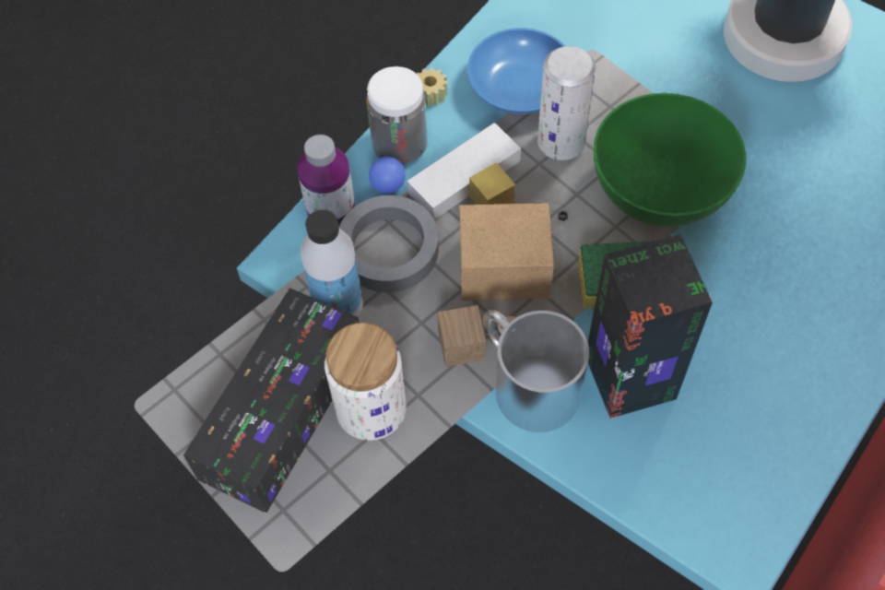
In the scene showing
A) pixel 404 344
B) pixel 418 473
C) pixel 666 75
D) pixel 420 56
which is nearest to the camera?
pixel 404 344

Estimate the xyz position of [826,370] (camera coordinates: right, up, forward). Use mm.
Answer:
(382, -75, 1155)

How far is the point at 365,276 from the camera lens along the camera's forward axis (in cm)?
119.1

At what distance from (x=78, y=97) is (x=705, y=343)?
150.4 centimetres

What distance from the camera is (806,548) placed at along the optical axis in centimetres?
177.6

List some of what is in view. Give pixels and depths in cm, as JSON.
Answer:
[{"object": "jar", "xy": [397, 114], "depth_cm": 121.0}, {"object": "box", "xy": [506, 252], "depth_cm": 115.1}]

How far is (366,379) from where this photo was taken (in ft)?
3.36

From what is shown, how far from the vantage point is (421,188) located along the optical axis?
124.4 centimetres

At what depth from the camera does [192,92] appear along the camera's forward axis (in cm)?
224.1

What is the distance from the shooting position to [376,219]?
1249 mm

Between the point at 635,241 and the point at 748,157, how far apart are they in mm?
172

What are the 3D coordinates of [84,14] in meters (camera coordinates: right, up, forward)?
(-0.723, 0.567, 2.346)

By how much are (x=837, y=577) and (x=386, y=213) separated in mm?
580

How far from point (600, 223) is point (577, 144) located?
0.302 feet

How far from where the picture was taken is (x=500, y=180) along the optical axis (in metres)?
1.23

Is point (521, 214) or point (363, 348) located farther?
point (521, 214)

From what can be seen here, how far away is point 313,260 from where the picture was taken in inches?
42.97

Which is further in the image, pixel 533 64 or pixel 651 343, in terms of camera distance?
pixel 533 64
